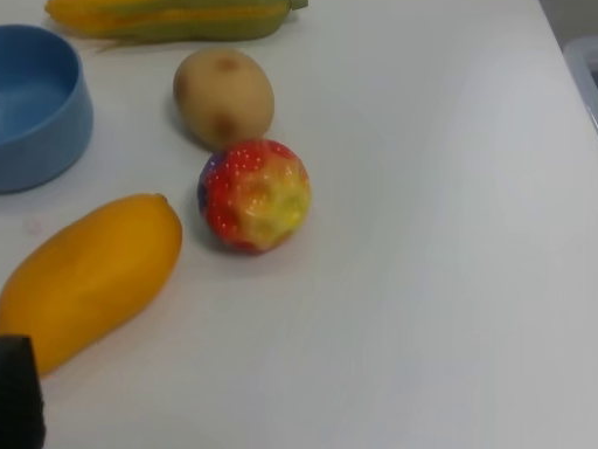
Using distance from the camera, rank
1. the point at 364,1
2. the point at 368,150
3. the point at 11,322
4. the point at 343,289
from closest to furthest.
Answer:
1. the point at 11,322
2. the point at 343,289
3. the point at 368,150
4. the point at 364,1

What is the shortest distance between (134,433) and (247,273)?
11.3 centimetres

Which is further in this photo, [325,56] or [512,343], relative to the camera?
[325,56]

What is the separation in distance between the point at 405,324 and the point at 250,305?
0.093 meters

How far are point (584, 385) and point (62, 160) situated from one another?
35.0 cm

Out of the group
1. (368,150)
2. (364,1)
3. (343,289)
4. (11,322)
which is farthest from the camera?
(364,1)

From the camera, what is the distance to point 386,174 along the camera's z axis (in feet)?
1.585

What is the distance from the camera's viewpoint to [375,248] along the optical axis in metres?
0.447

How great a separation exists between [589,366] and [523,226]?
9.9 centimetres

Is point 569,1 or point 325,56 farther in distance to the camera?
point 569,1

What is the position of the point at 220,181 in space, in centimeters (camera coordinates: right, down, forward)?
(-4.5, -2.4, 40.3)

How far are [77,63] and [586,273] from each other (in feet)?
1.159

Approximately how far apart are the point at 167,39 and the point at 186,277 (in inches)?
8.60

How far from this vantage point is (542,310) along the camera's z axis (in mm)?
418

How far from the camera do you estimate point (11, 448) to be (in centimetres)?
11.0

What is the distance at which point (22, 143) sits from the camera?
436 mm

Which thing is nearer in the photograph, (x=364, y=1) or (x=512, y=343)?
(x=512, y=343)

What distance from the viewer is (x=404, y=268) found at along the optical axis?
438mm

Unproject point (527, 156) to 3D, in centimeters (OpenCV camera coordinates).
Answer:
(16.0, -4.8, 49.0)

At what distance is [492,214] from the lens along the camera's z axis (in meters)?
0.461

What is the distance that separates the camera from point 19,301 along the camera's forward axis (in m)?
0.372

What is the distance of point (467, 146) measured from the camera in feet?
1.630

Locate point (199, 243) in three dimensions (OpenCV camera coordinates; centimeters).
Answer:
(-6.4, 1.2, 45.2)
